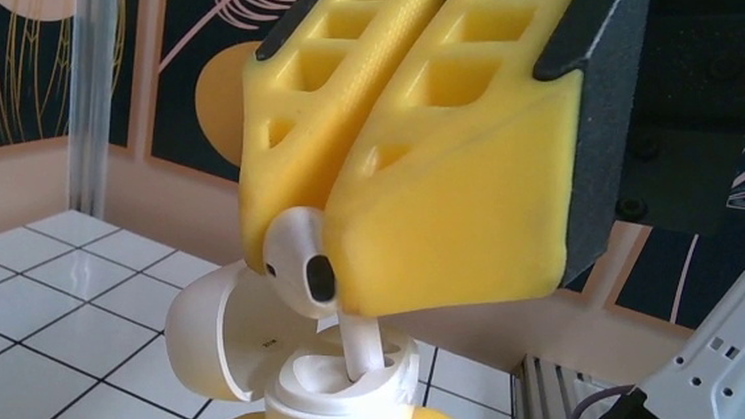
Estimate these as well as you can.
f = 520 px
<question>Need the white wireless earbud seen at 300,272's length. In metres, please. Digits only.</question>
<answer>0.015</answer>
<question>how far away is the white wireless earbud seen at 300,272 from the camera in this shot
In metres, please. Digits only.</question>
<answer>0.067</answer>
